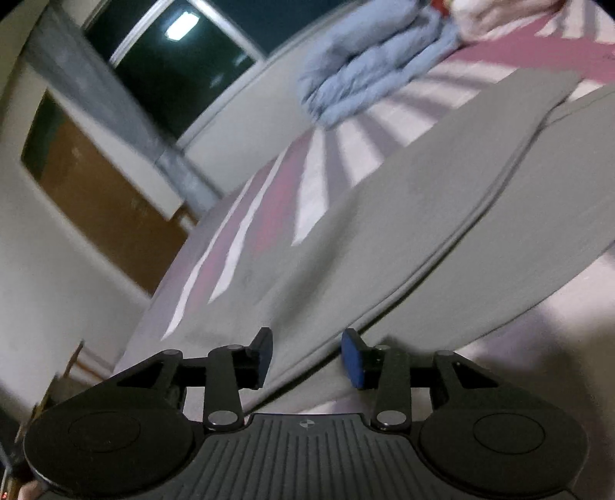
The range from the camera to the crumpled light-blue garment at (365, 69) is 0.7 m.
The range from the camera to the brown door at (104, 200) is 1.8 m.
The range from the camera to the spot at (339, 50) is 0.6 m.
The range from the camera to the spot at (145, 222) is 1.9 m.
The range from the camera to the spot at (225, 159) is 1.7 m.
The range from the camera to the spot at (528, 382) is 0.1 m.
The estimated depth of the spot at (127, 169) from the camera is 1.7 m.
